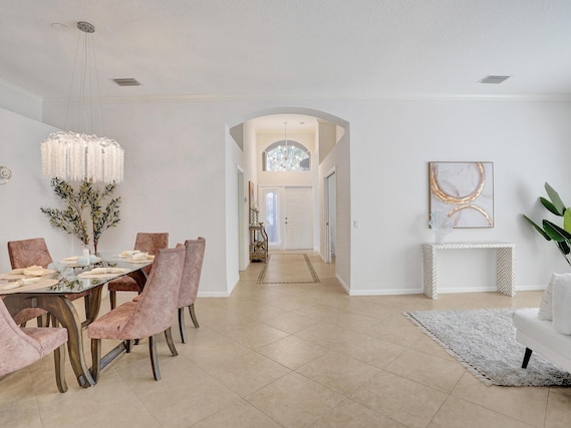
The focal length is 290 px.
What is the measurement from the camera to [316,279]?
17.7 feet

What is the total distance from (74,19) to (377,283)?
15.2 ft

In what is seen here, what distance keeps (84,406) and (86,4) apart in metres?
3.02

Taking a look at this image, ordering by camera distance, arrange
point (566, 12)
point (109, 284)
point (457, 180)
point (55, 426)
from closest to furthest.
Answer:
1. point (55, 426)
2. point (566, 12)
3. point (109, 284)
4. point (457, 180)

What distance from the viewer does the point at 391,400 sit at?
196cm

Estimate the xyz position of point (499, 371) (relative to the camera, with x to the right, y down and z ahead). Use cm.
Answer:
(167, 123, 226)

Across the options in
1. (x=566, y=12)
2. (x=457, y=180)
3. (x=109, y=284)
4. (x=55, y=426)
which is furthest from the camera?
(x=457, y=180)

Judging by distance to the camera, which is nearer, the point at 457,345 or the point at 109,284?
the point at 457,345

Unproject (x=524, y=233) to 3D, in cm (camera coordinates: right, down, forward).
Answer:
(366, 29, 444)

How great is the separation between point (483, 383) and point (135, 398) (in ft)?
8.14

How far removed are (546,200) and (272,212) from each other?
6618mm

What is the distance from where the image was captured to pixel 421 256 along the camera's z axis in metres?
4.38

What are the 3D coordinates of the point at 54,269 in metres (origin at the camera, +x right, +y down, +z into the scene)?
(-2.08, 0.50, 2.66)

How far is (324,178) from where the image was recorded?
23.1ft

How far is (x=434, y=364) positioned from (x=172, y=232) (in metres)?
3.68

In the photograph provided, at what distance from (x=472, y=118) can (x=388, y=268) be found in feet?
8.52

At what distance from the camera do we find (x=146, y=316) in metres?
2.16

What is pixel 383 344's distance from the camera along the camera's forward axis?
2784 millimetres

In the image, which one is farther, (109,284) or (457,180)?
(457,180)

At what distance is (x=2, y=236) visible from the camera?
340cm

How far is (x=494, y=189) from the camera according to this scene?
4413mm

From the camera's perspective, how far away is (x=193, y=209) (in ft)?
14.4
